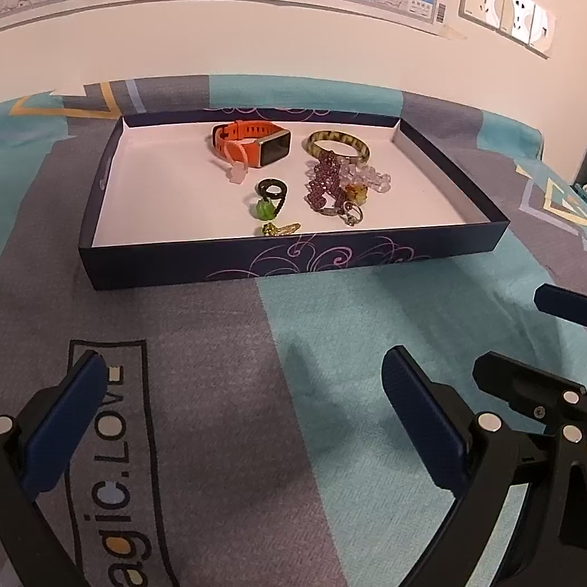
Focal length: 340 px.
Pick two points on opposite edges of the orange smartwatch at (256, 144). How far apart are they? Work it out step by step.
Real size: about 6.7 cm
Opposite edges: (212, 144), (290, 144)
Size in pixels = 290 - 212 = 78 px
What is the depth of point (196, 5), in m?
0.297
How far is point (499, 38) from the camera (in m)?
0.335
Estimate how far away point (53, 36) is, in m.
0.284
